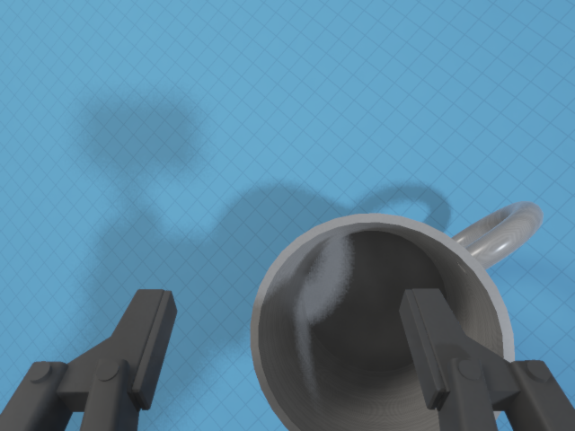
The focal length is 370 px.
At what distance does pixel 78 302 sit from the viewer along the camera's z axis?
255mm

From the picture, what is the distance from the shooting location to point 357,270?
8.29 inches

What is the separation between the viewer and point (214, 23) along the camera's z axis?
24.6cm

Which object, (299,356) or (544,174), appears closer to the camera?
(299,356)

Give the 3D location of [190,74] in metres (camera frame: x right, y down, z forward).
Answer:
(-0.064, -0.094, 0.248)

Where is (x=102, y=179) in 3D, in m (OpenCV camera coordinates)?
(-0.127, -0.025, 0.257)

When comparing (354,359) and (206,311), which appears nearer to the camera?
(354,359)

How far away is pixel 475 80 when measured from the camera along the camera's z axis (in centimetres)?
20.7

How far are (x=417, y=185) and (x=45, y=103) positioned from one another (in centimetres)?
26.6

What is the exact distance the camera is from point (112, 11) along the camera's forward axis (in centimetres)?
26.5

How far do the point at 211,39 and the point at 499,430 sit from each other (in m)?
0.283

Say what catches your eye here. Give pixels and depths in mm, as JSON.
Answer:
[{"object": "mug", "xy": [353, 321], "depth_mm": 209}]

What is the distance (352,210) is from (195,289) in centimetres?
11.0

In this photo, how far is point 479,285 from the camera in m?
0.121

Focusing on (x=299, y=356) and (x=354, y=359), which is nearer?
(x=299, y=356)

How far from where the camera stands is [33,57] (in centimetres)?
27.8

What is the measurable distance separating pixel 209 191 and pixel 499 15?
195mm

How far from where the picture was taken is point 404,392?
16.9cm
